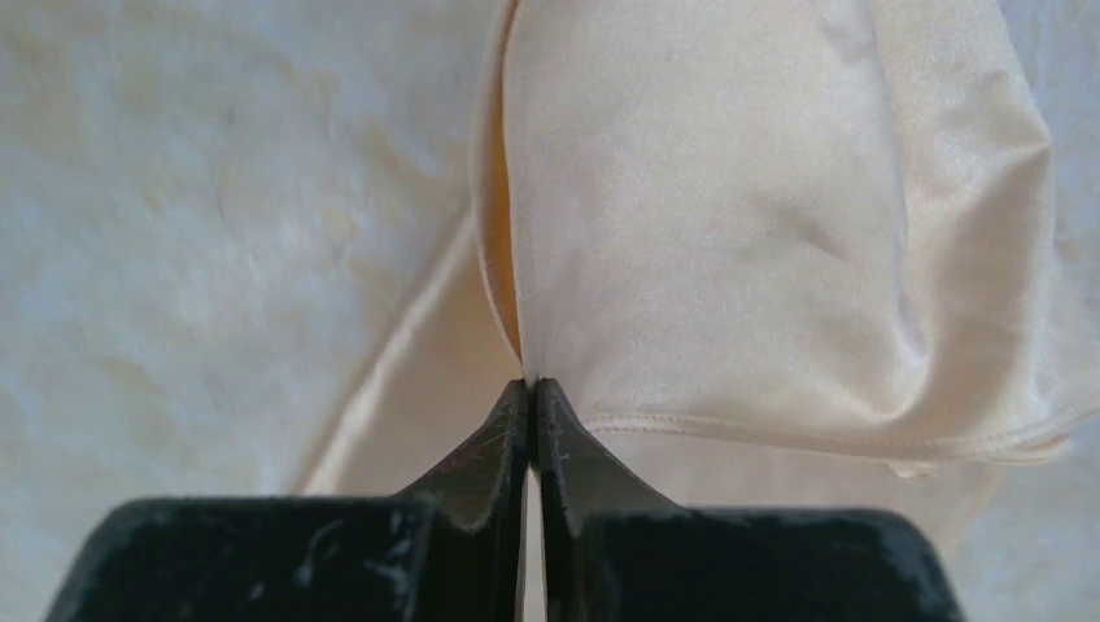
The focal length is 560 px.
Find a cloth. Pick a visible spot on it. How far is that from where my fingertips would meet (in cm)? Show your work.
Where the fingertips would meet: pixel (535, 392), depth ~ 14.9 cm
Cloth: pixel (773, 219), depth ~ 17.6 cm
Ahead = object depth - fingertip depth = 17.6 - 14.9 = 2.7 cm
Right of the fingertips ~ 7.4 cm
Down from the fingertips ~ -5.0 cm
Distance = sqrt(ahead**2 + right**2 + down**2) = sqrt(2.7**2 + 7.4**2 + (-5.0)**2) = 9.3 cm
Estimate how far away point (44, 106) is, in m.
0.133
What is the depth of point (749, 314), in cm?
17.9
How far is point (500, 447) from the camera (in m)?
0.097
